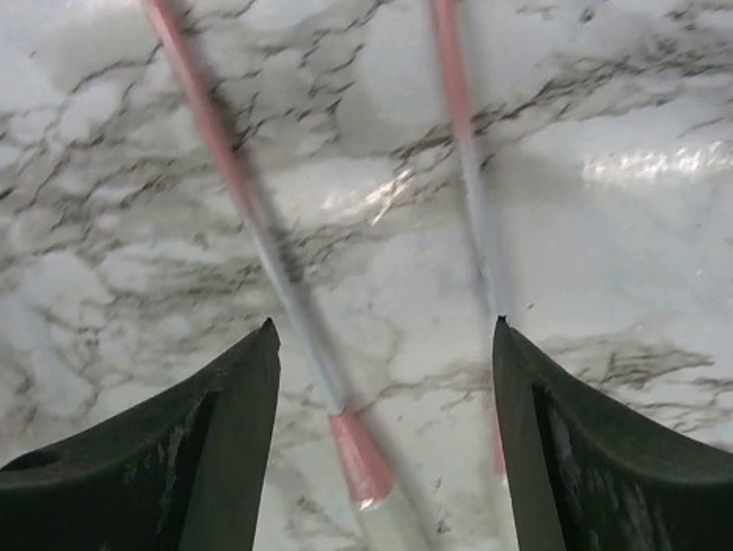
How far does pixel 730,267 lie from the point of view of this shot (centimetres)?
21.3 centimetres
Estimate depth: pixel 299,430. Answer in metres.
0.294 metres
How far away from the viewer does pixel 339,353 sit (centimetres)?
26.7 centimetres
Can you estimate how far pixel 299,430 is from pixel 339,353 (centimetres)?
5.2 centimetres
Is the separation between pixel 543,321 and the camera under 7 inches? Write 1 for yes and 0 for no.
0
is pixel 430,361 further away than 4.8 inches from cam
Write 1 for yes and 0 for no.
1
